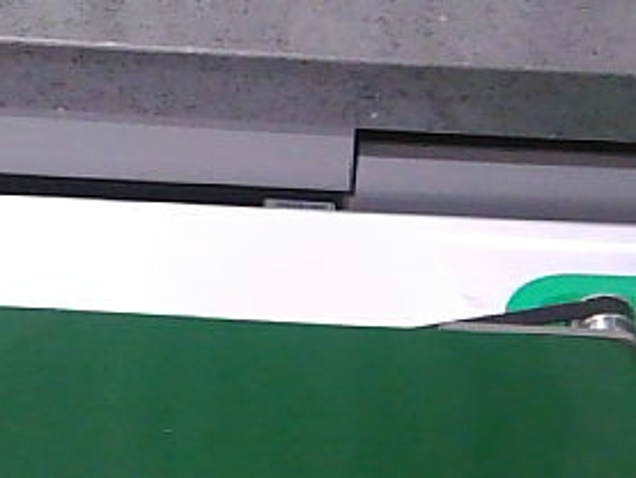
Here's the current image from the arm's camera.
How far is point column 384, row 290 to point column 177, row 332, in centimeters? 16.5 centimeters
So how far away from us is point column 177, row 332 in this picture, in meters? 0.436 meters
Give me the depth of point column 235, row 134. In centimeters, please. 61.4 centimeters
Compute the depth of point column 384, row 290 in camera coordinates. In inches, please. 22.6 inches
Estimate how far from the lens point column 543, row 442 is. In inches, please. 15.8 inches
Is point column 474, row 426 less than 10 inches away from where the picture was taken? No
